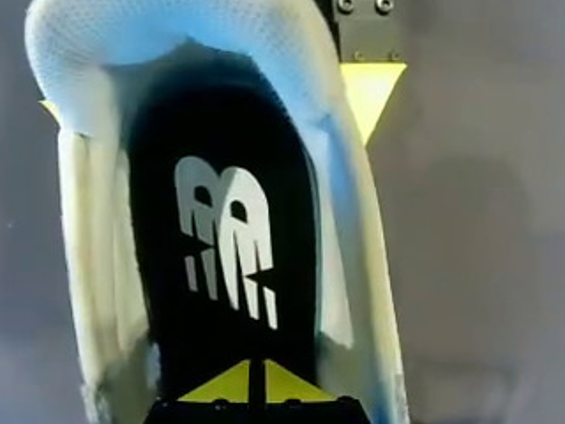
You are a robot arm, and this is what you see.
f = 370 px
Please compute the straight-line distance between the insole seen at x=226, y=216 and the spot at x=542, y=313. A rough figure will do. I'd say 0.19m.
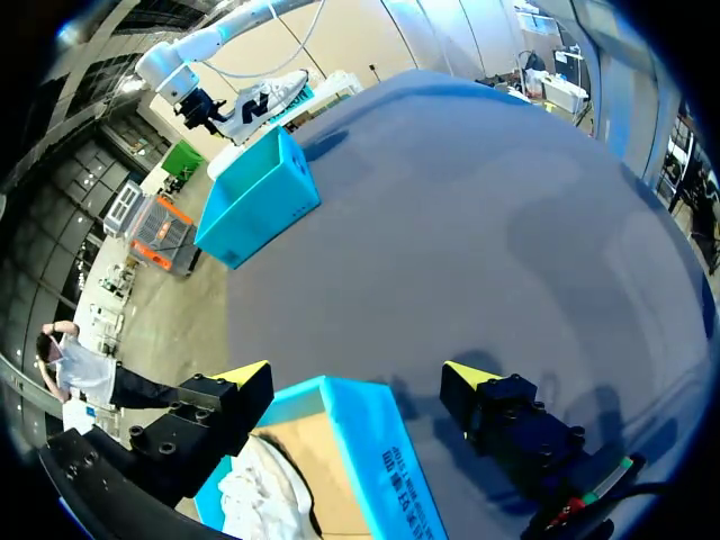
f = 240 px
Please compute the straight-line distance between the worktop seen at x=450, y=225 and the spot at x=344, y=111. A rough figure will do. I'd say 0.74m.
